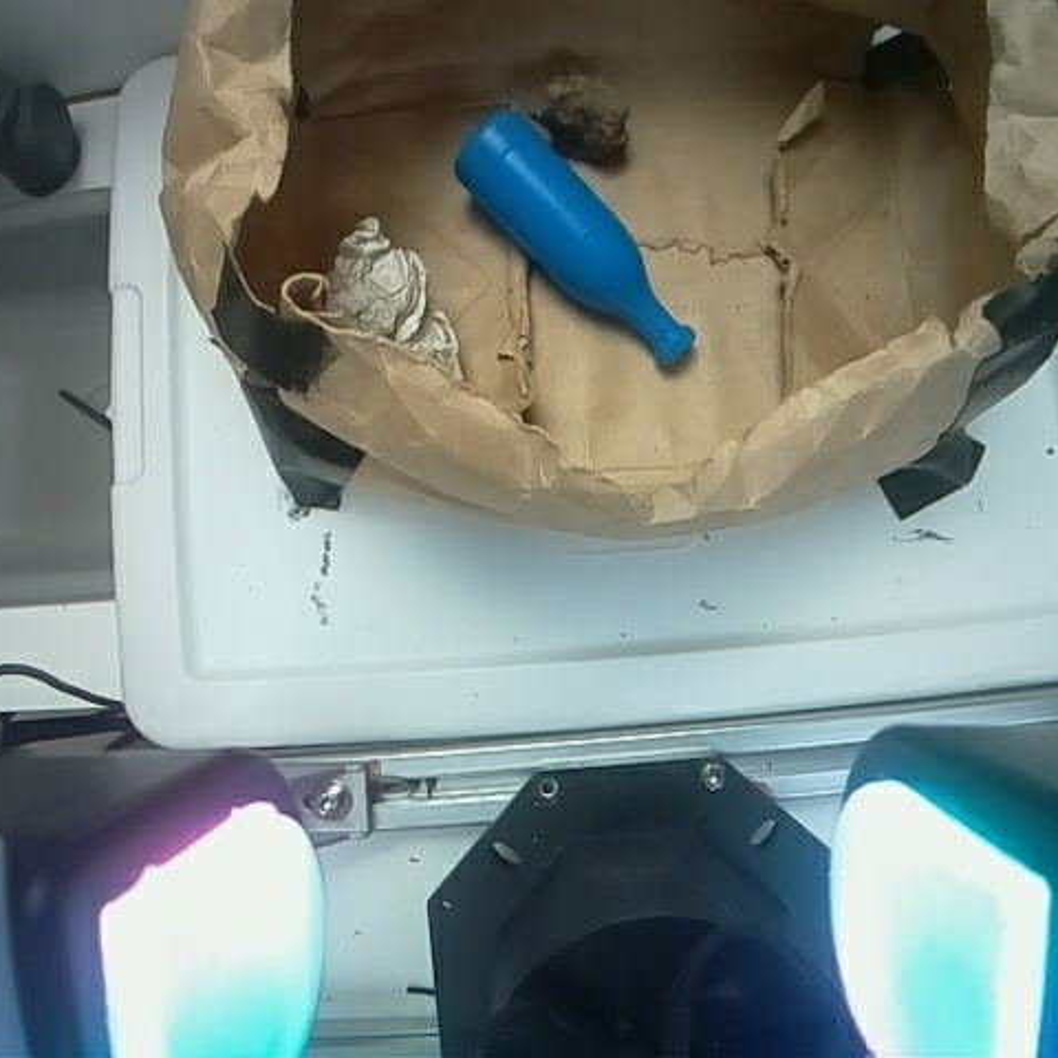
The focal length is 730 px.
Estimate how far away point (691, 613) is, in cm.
27.4
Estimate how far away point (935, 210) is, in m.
0.276
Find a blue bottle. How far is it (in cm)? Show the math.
Location: (512, 170)
Edges: (475, 132), (683, 354)
Size in pixels = √((683 − 475)² + (354 − 132)²) = 304 px
Physical size ≈ 11.0 cm
Distance from the camera = focal length × physical size / size in pixels = 730 × 11.0 / 304 = 26.4 cm
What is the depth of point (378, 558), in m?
0.279
